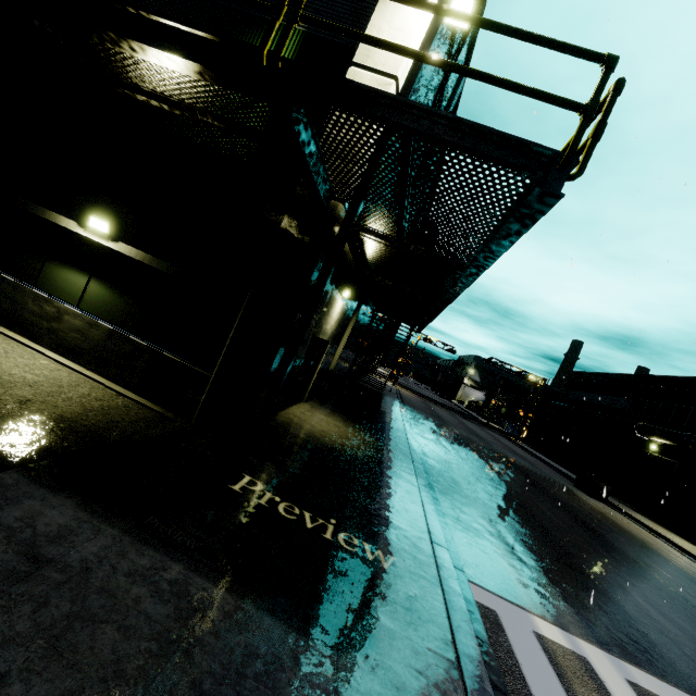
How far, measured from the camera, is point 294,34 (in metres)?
6.93

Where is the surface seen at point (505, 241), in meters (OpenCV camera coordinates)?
(2.07, -1.40, 4.59)

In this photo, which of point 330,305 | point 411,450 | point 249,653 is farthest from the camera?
point 411,450

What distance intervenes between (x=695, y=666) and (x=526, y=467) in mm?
19610

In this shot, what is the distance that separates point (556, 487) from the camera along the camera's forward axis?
21188 mm

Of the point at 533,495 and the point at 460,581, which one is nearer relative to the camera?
the point at 460,581

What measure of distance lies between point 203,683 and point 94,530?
175 centimetres

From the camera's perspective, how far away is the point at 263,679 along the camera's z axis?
2.65 meters

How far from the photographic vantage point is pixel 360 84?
11.6 ft

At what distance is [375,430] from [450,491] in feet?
11.7

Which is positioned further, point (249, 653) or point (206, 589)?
point (206, 589)

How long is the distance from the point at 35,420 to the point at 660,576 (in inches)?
690

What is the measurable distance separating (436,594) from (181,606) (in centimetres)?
332

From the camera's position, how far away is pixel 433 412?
35.1 meters

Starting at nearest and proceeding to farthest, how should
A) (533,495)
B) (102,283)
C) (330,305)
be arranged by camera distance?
(102,283) → (330,305) → (533,495)

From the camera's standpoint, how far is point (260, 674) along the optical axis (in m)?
2.67

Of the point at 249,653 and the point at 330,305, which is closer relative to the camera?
the point at 249,653

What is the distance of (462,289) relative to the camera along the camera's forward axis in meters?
7.52

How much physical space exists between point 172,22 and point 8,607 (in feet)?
18.0

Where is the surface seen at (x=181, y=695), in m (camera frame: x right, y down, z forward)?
(-1.11, 2.31, 2.32)

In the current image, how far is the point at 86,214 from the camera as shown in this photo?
288 inches

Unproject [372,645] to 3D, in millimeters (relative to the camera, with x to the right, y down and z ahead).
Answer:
(239, 2900, 3393)

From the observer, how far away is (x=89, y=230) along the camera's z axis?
7293 millimetres
